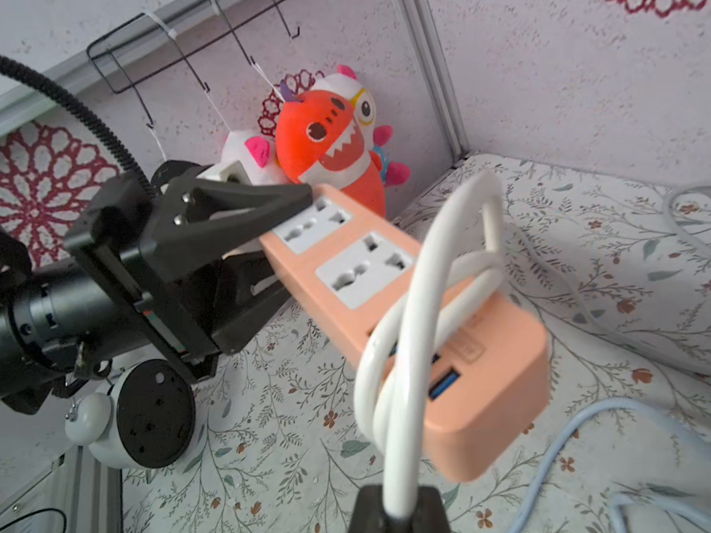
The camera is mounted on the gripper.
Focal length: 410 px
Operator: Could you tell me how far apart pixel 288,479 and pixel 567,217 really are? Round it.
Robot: Roughly 44 centimeters.
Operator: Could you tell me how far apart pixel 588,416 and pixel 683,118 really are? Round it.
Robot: Roughly 34 centimeters.
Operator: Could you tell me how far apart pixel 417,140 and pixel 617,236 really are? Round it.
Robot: Roughly 41 centimeters.
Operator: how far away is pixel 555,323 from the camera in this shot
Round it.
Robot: Close to 40 centimeters.
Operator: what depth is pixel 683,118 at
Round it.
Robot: 43 centimeters.
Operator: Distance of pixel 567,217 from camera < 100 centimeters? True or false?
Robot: True
